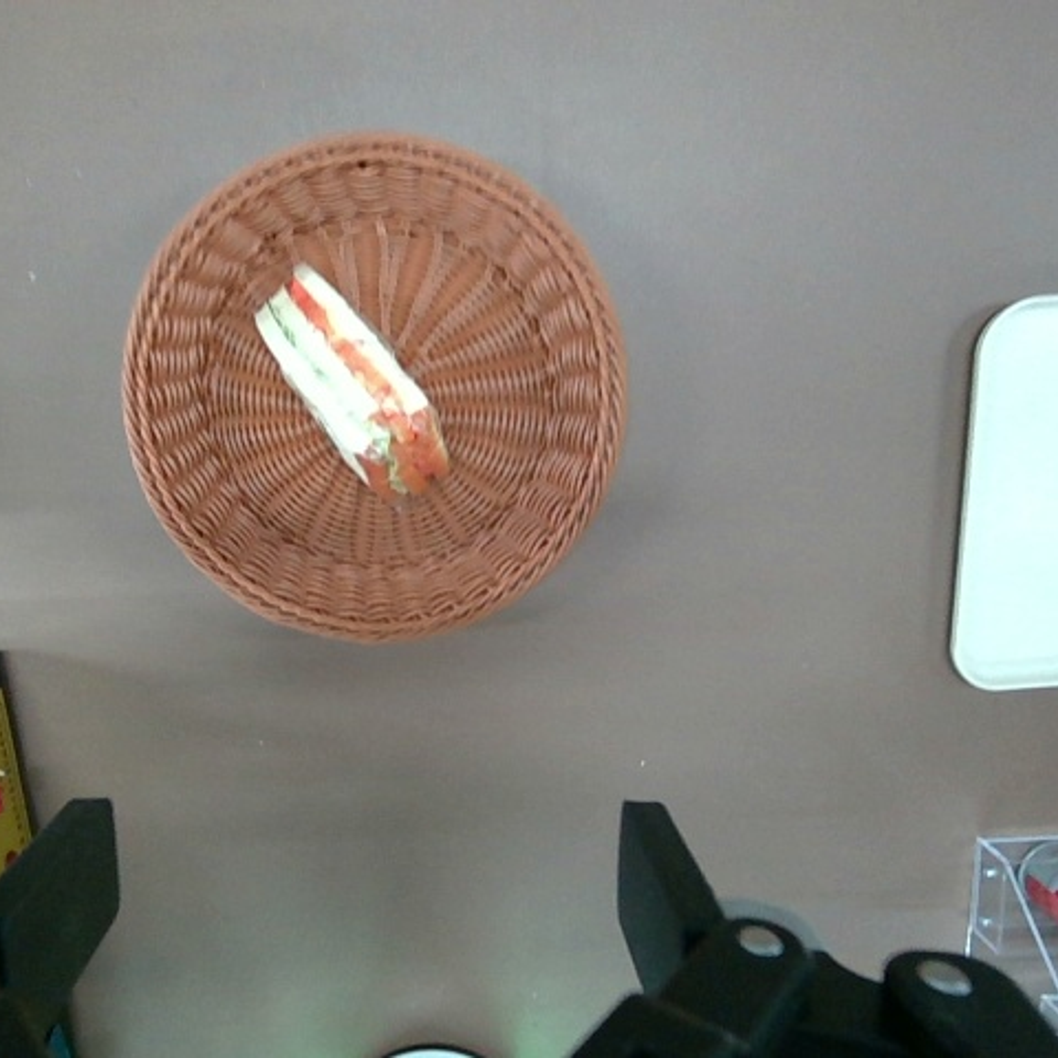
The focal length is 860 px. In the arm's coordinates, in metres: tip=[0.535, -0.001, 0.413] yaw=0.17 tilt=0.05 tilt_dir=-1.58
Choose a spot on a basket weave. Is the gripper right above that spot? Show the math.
Basket weave: pixel (455, 258)
Where the gripper would land: (421, 484)
Offset right in the picture ≈ 0.024 m
Offset up in the picture ≈ 0.142 m
Picture right, in the arm's axes = (cos(yaw), sin(yaw)) = (cos(0.17), sin(0.17)) = (0.986, 0.169)
Picture up, in the arm's axes = (-sin(yaw), cos(yaw)) = (-0.169, 0.986)
Move = offset right × picture right + offset up × picture up = 0.024 × (0.986, 0.169) + 0.142 × (-0.169, 0.986) = (0.000, 0.144) m
Goal = tip + move = (0.535, -0.001) + (0.000, 0.144) = (0.535, 0.143) m
Length of the move = √(0.000² + 0.144²) = 0.144 m
Lined up (within 0.02 m)? 0.144 ≥ 0.02, so no
